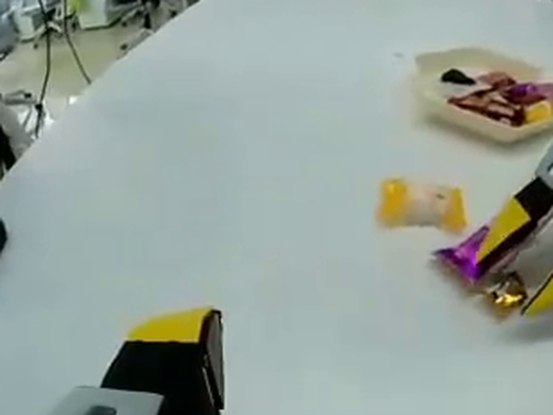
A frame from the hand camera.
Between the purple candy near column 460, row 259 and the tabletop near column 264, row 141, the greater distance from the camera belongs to the tabletop.
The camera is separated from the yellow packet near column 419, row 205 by 0.289m.
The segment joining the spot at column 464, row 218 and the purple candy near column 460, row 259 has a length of 0.049m.
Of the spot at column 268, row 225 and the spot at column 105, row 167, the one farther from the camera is the spot at column 105, row 167.
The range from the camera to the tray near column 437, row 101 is 0.382m.
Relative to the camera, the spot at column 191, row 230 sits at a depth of 0.323m.
